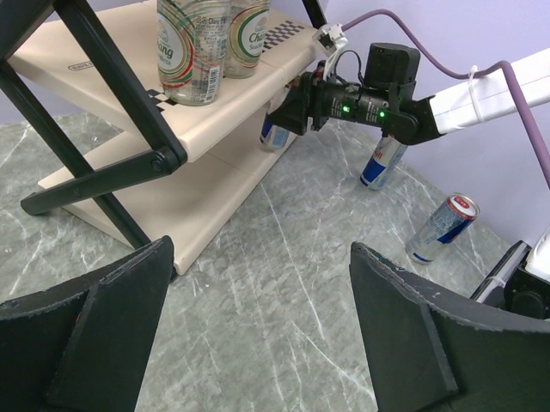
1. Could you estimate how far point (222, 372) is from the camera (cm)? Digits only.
39.4
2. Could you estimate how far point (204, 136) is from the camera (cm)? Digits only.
32.5
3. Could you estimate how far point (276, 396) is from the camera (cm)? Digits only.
39.1
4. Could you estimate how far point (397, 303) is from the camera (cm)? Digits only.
9.1
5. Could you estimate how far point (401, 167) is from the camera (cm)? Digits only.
80.4
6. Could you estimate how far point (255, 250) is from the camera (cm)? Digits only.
52.9
